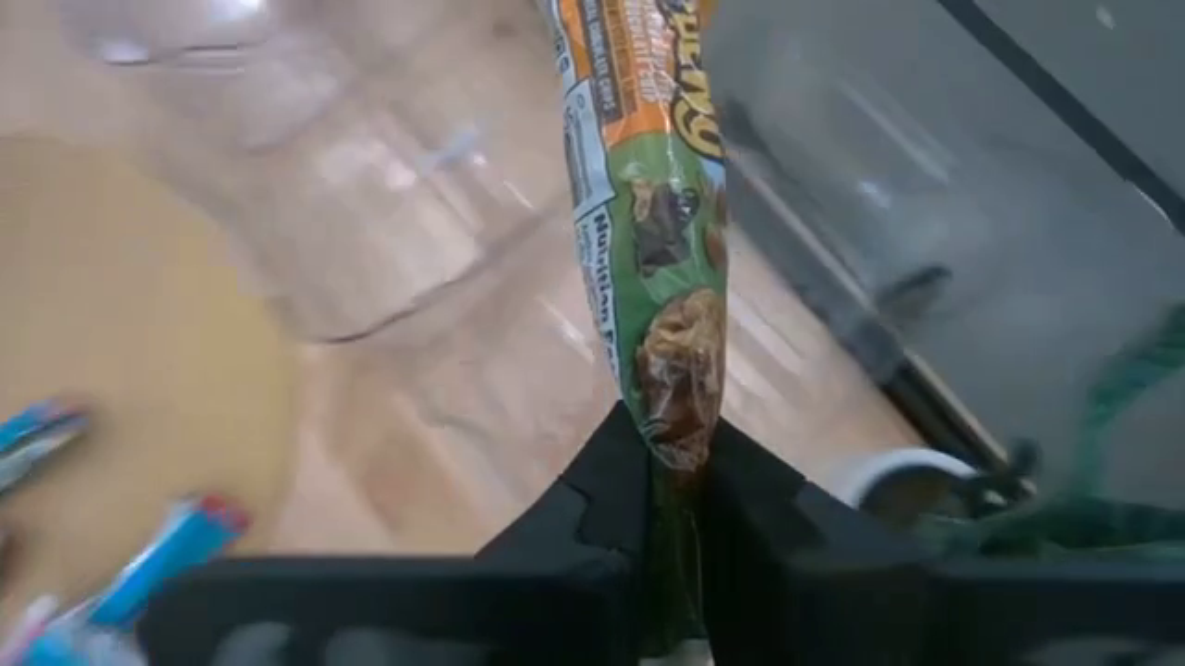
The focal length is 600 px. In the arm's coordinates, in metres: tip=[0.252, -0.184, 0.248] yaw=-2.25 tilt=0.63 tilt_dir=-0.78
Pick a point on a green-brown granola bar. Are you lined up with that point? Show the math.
Green-brown granola bar: at (660, 259)
Spot straight below the gripper: (646, 433)
Gap right in the picture: about -0.003 m
Gap up in the picture: about 0.021 m
Picture right, in the arm's axes = (cos(yaw), sin(yaw)) = (cos(-2.25), sin(-2.25)) = (-0.628, -0.778)
Picture up, in the arm's axes = (-sin(yaw), cos(yaw)) = (0.778, -0.628)
Move = gap right * picture right + gap up * picture up = -0.003 * (-0.628, -0.778) + 0.021 * (0.778, -0.628) = (0.018, -0.011) m
Goal = tip + move = (0.252, -0.184) + (0.018, -0.011) = (0.270, -0.195) m
Distance to move = sqrt(0.018^2 + (-0.011)^2) = 0.021 m
Lined up (within 0.02 m)? 0.021 >= 0.02, so no
